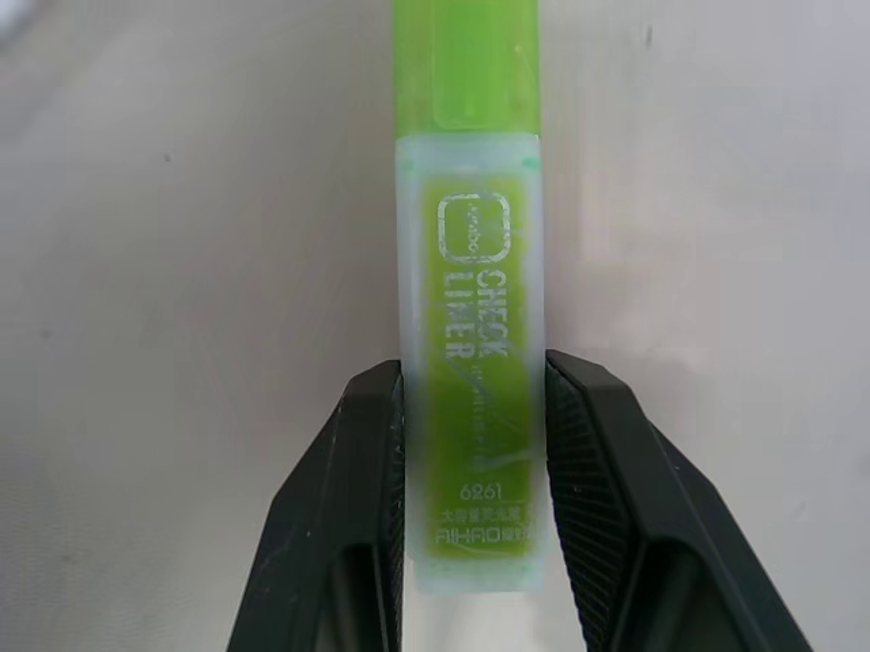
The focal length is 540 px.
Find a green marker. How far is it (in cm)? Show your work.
Position in the image: (472, 311)
Edge pixels: (400, 297), (542, 293)
Size in pixels = √((542 - 400)² + (297 - 293)²) = 142 px
Real size ≈ 2.2 cm
Distance from the camera = focal length × real size / size in pixels = 540 × 2.2 / 142 = 8.4 cm
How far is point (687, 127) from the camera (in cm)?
9.9
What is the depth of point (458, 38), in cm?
7.6
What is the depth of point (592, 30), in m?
0.10
